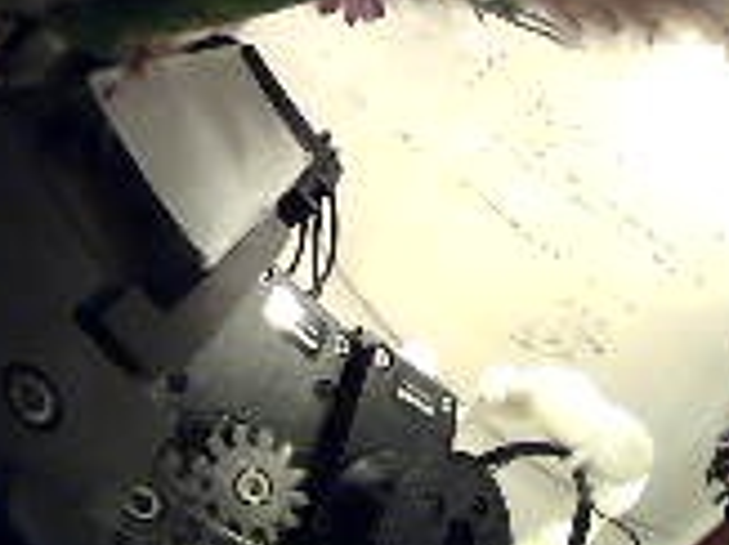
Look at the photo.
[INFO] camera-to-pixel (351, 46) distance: 1459 millimeters.
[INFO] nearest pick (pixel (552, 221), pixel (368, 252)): Pixel (552, 221).
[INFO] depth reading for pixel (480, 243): 1189 millimeters.
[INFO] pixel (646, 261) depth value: 951 millimeters.
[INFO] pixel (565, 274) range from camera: 1071 millimeters.
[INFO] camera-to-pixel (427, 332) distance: 1274 millimeters.
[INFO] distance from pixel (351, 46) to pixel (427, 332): 1364 millimeters.
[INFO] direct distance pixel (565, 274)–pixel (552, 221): 191 millimeters.
